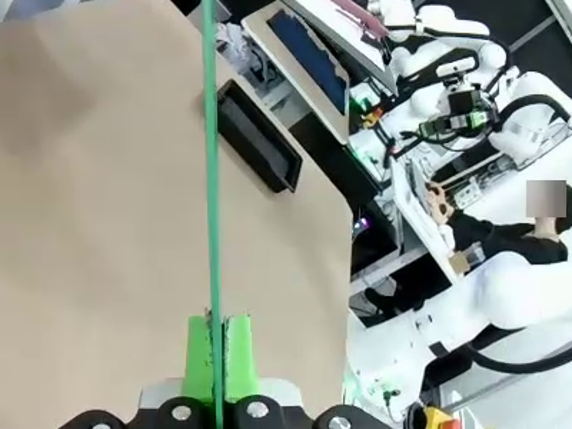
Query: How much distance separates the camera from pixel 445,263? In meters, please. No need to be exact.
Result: 2.1 m
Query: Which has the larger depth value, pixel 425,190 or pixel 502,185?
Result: pixel 502,185
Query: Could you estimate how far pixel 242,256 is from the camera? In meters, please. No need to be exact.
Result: 0.6 m
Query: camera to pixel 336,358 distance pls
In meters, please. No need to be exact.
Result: 0.7 m
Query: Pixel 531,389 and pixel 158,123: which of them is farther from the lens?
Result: pixel 531,389
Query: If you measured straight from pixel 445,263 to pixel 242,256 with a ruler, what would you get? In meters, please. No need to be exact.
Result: 1.7 m
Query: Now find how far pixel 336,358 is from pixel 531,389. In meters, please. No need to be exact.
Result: 2.9 m
